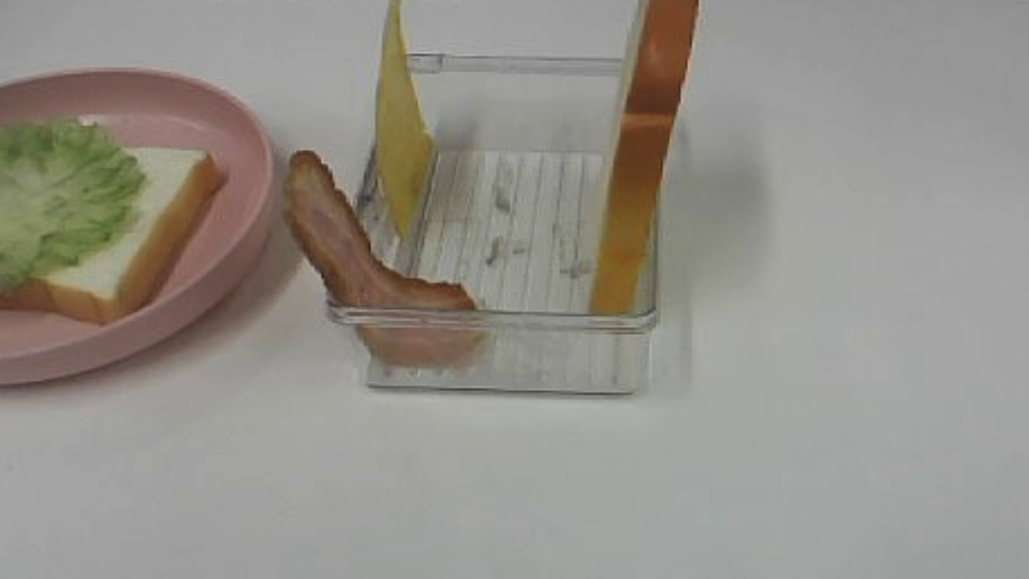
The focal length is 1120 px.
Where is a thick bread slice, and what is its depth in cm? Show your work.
Location: (659, 46)
Endpoints: (613, 130), (668, 142)
Span in the image = sqrt((668 - 613)^2 + (142 - 130)^2) = 56 px
Actual span ≈ 2.2 cm
Depth = focal length * actual span / span in the image = 1120 * 2.2 / 56 = 44.0 cm
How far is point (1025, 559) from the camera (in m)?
0.421
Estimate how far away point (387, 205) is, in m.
0.519
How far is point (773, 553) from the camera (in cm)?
42.3
